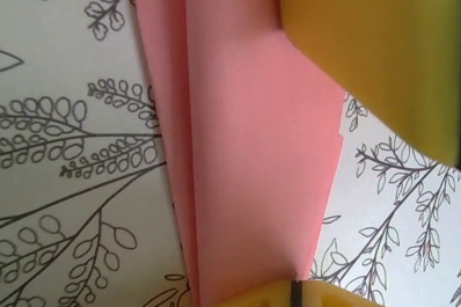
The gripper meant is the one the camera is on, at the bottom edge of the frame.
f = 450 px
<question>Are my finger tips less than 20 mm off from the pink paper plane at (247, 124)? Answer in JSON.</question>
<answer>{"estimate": false}</answer>
